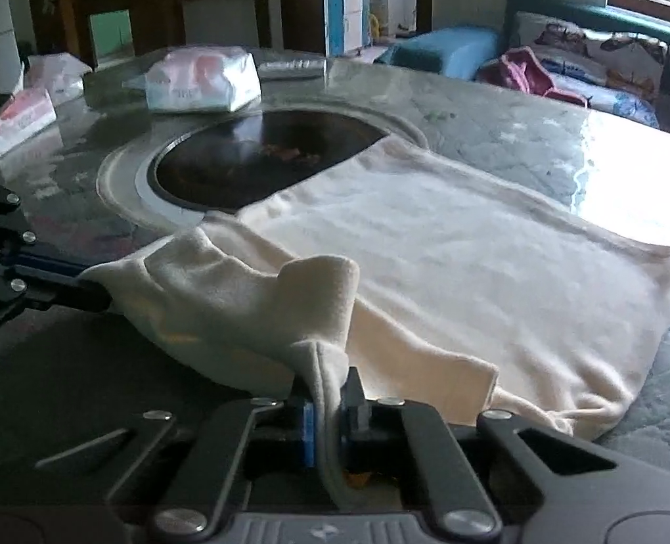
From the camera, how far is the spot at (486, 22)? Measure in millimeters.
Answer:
about 1845mm
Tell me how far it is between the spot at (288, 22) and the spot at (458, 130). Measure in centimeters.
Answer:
about 229.3cm
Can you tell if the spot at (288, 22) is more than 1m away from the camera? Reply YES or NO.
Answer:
YES
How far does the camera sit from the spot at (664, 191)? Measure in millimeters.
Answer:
about 390mm
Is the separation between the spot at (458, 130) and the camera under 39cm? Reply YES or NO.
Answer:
NO
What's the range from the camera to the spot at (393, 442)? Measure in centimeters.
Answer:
about 9.2cm
